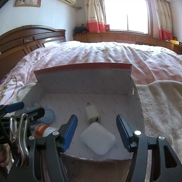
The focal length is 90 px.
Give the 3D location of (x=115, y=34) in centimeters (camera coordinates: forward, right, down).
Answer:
(180.5, 58.8, -144.0)

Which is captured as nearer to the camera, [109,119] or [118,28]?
[109,119]

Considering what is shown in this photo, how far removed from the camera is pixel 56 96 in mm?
257

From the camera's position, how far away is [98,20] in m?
1.89

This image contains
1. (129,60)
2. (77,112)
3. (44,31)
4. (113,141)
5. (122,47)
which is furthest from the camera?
(44,31)

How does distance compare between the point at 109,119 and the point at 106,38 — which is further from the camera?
the point at 106,38

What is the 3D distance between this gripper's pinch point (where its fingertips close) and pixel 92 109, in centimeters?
3.7

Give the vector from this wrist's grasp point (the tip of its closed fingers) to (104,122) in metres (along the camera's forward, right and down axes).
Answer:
(0.037, 0.016, 0.021)

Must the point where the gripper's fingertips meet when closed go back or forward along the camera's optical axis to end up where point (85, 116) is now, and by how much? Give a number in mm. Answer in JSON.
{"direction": "forward", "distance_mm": 56}

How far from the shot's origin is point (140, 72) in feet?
0.89

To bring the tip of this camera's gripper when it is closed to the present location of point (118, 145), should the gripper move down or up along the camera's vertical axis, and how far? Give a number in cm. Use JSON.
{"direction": "down", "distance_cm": 5.2}

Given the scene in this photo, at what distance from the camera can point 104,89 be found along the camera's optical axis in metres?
0.22

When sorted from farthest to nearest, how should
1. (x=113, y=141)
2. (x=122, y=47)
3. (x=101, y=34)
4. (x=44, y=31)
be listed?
(x=101, y=34) → (x=44, y=31) → (x=122, y=47) → (x=113, y=141)

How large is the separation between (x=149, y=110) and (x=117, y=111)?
0.08m

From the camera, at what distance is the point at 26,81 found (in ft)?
1.49

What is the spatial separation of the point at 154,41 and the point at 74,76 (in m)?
2.49

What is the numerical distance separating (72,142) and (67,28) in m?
2.41

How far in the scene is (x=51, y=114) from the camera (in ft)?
0.60

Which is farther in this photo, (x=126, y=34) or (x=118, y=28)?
(x=118, y=28)

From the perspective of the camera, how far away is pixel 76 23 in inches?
83.81

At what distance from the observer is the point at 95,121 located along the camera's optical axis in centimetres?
15.3

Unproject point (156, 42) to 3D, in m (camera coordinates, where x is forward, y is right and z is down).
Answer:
(1.500, 1.693, -1.328)

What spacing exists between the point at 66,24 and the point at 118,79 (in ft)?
7.59

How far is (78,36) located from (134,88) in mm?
2472

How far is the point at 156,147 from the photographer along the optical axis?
48 millimetres

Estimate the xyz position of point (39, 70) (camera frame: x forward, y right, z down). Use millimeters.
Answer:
(217, -152, -62)

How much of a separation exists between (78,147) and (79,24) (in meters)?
3.04
